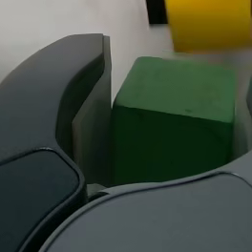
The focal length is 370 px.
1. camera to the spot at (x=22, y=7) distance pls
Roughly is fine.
about 282 mm
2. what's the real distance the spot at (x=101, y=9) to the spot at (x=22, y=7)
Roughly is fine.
about 64 mm
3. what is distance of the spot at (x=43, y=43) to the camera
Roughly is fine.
about 301 mm
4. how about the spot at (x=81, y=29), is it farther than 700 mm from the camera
nope
